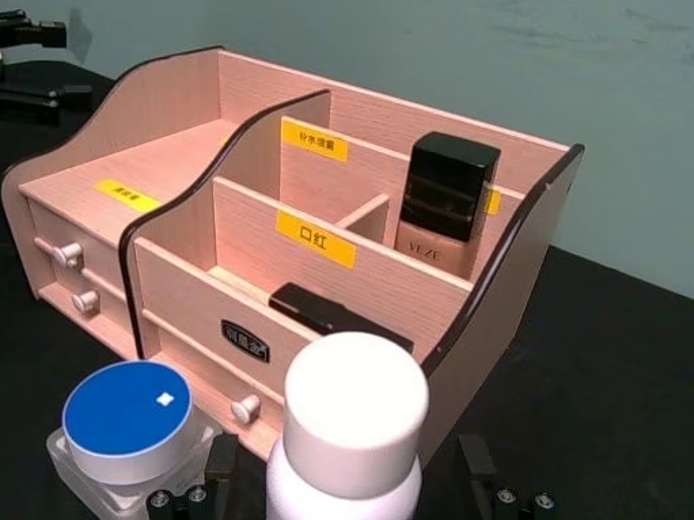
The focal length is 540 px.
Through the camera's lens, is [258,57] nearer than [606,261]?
No

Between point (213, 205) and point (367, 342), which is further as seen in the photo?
point (213, 205)

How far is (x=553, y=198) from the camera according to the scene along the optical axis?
0.903 ft

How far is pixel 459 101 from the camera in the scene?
0.49 meters

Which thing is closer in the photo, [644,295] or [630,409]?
[630,409]

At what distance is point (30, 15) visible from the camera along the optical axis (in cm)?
83.3

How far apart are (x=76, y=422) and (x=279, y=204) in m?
0.14

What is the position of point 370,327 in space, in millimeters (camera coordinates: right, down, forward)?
(11, 34, 267)

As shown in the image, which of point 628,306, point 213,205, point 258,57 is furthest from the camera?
point 258,57

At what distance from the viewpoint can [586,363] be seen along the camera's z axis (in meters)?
0.35

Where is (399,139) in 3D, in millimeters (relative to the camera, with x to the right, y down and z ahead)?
(34, -78, 351)

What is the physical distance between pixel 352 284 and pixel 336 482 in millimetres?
149

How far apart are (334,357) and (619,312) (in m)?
0.34

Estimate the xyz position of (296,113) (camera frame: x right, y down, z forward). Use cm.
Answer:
(-3.2, -9.3, 34.3)

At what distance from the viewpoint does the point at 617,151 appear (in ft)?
1.42

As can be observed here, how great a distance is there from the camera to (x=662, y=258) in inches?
17.48

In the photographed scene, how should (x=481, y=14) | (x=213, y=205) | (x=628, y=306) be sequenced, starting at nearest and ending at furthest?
(x=213, y=205) → (x=628, y=306) → (x=481, y=14)

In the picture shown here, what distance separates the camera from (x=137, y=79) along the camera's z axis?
36.1cm

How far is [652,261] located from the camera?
17.67 inches

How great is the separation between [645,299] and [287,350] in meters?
0.32

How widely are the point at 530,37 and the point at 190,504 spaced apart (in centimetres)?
42.9

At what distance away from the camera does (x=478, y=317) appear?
0.23m

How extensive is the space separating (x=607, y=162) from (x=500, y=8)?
15.0 centimetres
